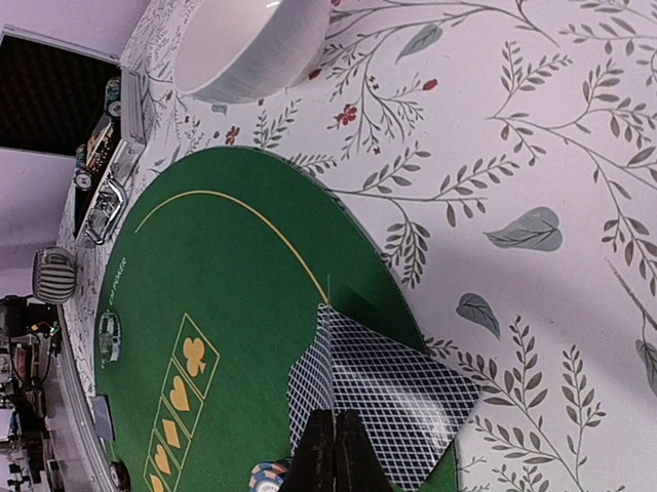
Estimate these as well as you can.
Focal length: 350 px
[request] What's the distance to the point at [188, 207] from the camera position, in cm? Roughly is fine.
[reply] 27
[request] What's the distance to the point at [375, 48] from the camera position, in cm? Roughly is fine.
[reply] 18
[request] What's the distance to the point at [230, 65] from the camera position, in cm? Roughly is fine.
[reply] 15
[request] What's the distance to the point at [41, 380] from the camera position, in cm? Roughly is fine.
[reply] 76
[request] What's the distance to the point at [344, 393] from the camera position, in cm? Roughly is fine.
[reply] 15
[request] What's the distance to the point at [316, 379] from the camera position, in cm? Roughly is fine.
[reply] 17
